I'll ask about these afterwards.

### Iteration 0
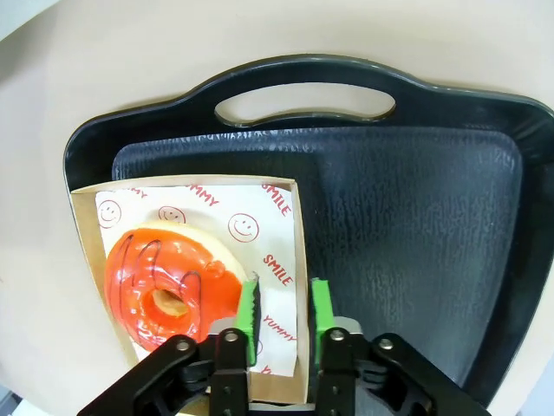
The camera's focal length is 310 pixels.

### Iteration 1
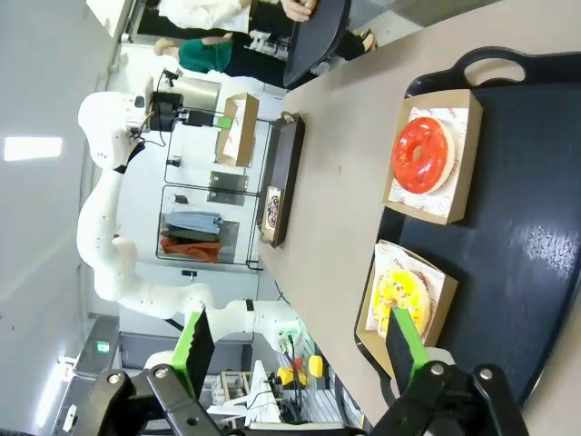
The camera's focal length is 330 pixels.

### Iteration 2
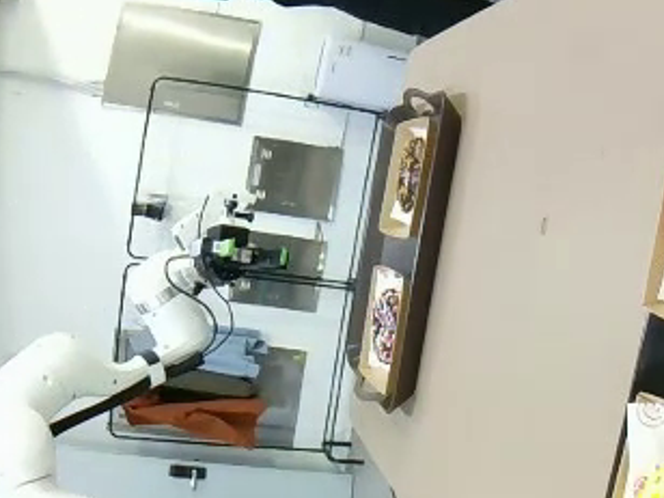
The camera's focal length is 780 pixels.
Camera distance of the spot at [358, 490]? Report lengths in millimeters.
4359 mm.
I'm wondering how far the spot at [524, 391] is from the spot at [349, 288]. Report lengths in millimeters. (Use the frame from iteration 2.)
3814 mm.
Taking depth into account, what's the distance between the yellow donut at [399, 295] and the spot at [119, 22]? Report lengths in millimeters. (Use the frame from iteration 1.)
4651 mm.
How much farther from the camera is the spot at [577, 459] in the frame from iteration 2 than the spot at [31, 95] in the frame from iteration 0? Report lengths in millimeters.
335 mm.
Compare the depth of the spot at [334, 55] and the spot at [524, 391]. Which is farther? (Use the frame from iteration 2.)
The spot at [334, 55].
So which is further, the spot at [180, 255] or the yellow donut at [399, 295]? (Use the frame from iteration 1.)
The spot at [180, 255].
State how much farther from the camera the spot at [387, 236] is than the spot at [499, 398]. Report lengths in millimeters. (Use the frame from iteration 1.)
360 mm.
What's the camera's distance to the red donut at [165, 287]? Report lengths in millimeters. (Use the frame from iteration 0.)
145 mm.
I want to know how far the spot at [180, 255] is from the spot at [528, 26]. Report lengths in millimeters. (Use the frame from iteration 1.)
4323 mm.
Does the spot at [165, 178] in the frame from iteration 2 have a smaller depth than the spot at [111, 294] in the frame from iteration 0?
No.
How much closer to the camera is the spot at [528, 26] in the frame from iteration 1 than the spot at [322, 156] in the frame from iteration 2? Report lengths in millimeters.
4136 mm.
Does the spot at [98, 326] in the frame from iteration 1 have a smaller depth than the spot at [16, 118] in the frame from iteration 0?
No.
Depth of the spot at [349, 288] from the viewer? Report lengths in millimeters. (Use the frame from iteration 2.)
4423 mm.
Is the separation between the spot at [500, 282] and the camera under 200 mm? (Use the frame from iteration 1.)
No.
